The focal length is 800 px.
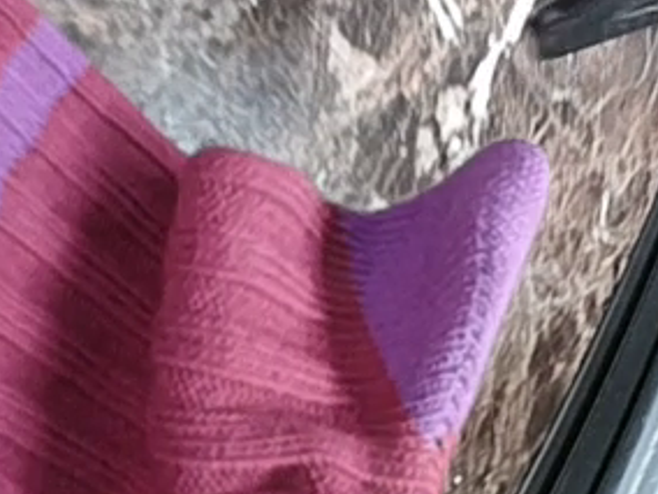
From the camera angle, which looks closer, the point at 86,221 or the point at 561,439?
the point at 86,221

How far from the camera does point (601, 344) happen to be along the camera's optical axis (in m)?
0.24

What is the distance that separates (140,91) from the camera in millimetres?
126

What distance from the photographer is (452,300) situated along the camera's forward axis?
10.2 cm

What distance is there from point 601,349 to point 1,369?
198mm

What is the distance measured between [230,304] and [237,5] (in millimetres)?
66

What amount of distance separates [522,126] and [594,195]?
46mm

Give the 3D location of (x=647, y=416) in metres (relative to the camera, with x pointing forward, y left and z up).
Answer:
(0.275, -0.118, -0.063)

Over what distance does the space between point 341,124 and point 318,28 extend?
0.77 inches

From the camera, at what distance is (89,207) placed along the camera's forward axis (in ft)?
0.35

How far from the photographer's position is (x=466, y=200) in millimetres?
110

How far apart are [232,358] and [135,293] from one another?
23 mm

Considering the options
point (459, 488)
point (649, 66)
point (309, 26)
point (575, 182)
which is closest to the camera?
point (309, 26)

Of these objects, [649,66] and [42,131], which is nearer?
[42,131]

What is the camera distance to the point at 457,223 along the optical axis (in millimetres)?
109

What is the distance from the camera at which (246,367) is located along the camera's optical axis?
0.309 feet

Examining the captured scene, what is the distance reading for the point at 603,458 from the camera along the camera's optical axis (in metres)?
0.25

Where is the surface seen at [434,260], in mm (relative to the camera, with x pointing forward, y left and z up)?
(107, -14, -2)

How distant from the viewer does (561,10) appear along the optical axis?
0.11 metres

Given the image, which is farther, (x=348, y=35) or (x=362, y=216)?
(x=348, y=35)

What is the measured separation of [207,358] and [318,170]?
69mm

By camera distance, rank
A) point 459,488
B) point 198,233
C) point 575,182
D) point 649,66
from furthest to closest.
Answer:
point 649,66, point 575,182, point 459,488, point 198,233

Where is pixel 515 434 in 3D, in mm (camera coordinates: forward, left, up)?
(211, -51, -52)
